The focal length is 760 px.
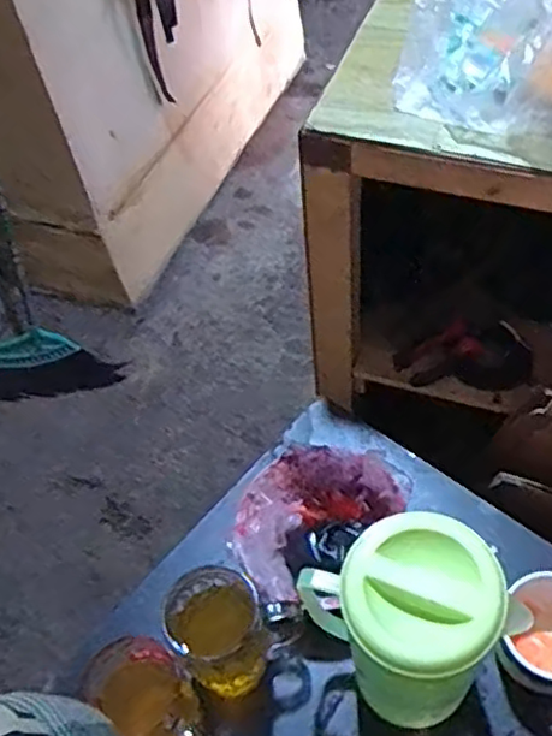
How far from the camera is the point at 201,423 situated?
1813 mm

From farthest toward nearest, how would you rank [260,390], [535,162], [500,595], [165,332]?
[165,332], [260,390], [535,162], [500,595]

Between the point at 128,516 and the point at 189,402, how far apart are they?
0.31 meters

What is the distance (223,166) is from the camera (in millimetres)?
2294

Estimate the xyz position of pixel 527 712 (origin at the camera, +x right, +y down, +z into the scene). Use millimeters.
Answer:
(211, 289, 636)

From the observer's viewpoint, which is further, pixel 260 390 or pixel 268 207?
pixel 268 207

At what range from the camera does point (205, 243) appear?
83.75 inches

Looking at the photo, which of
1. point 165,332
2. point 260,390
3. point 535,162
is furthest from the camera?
point 165,332

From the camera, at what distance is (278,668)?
692 mm

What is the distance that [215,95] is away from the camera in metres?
2.20

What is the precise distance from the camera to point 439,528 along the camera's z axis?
1.708 feet

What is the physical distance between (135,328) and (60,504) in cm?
49.6

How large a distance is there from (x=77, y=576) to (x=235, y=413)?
491 millimetres

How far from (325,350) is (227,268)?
1.26 m

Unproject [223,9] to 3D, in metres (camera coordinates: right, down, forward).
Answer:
(-0.140, -0.951, 2.020)

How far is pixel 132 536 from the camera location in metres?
1.65

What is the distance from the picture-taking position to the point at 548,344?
2.983 feet

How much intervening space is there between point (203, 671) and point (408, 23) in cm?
62.8

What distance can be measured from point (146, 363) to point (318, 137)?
1.35 m

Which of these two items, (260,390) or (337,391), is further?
(260,390)

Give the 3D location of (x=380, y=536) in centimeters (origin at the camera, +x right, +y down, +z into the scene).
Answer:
(7.2, 11.7, 52.7)

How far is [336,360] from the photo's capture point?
2.946 feet

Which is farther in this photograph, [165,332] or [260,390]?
[165,332]
